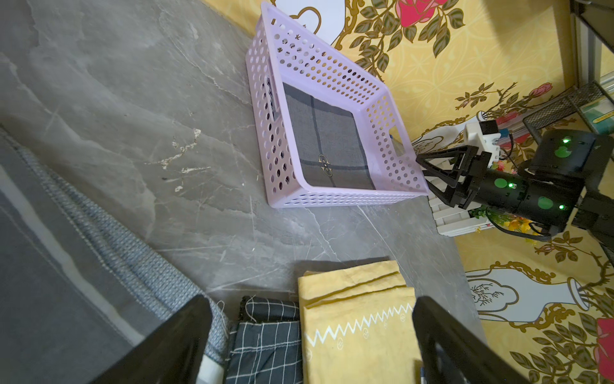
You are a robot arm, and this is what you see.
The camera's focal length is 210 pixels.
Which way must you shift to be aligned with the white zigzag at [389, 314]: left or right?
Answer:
Right.
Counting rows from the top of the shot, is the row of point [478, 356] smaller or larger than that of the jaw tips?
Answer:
Larger.
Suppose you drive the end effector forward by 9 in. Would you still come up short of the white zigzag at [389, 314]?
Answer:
No.
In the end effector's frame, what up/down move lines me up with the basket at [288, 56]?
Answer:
10.7 cm up.
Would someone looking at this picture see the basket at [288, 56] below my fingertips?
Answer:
No.
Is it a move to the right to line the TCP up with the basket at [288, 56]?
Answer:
No.
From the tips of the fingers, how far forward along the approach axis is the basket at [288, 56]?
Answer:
Around 34.9 cm.
